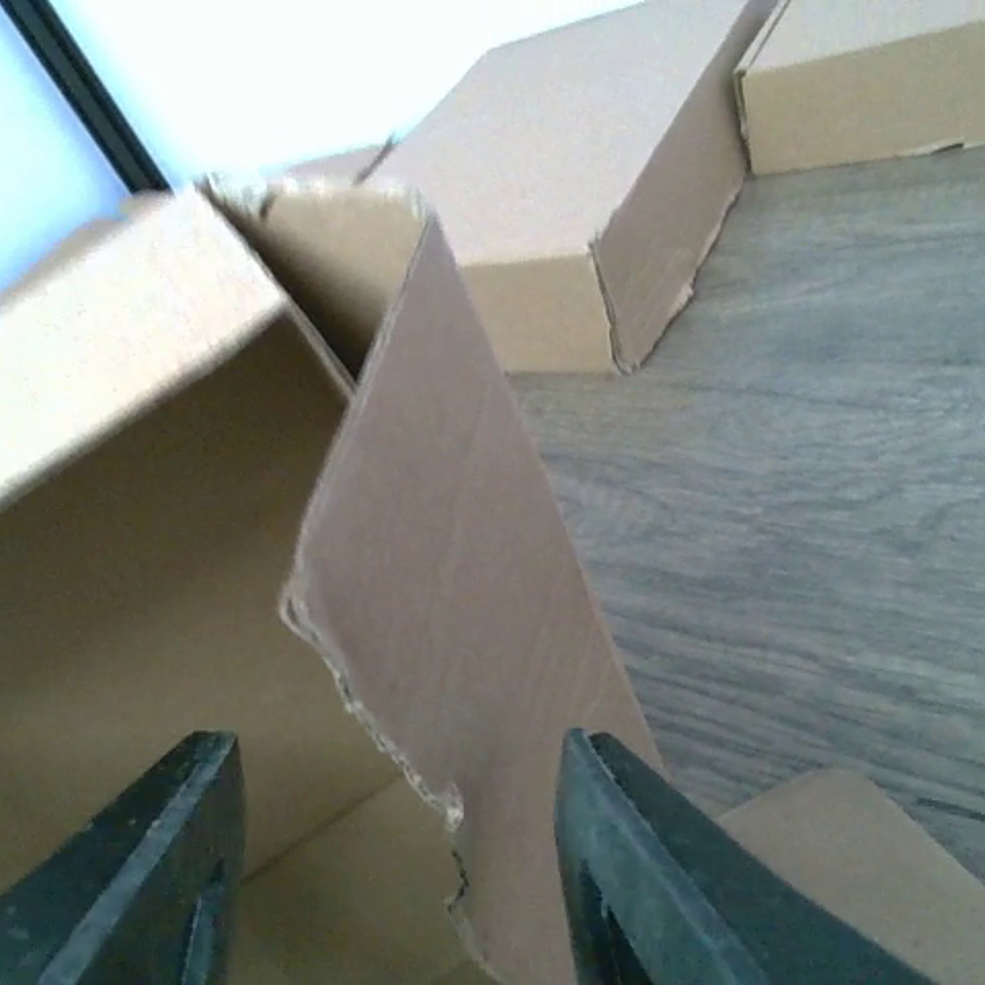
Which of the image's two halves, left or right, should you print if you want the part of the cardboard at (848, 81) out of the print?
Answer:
left
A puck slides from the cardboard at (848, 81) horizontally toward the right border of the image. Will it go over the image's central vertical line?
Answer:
no
